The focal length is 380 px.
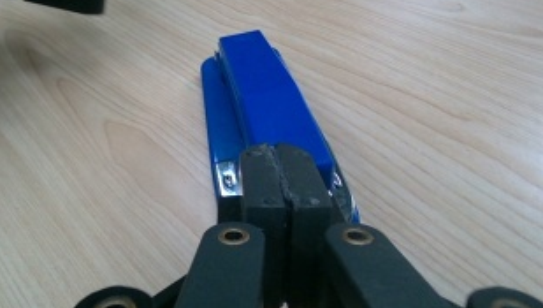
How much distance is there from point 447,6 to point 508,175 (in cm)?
14.0

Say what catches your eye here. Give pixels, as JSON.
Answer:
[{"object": "stapler", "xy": [266, 104]}]

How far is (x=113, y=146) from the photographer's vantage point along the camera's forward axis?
0.200m

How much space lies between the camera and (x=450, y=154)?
7.51 inches

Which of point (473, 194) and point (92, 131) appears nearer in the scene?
point (473, 194)

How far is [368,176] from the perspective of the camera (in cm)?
18.4

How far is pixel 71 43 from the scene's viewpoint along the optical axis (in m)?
0.262

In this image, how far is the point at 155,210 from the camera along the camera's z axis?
0.575 feet

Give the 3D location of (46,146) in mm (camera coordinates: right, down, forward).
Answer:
(-125, -4, 202)

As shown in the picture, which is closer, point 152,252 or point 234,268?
point 234,268

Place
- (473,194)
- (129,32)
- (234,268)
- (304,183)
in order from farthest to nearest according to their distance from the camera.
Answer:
(129,32) > (473,194) > (304,183) > (234,268)

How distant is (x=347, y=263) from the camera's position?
0.065 meters

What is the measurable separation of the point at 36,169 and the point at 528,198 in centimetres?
23.7

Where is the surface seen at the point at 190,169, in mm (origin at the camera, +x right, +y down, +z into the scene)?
(-41, 8, 189)

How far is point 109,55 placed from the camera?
0.825ft

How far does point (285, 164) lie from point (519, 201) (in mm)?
136

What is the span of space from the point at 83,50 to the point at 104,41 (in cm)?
1.6

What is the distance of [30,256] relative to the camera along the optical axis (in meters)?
0.162
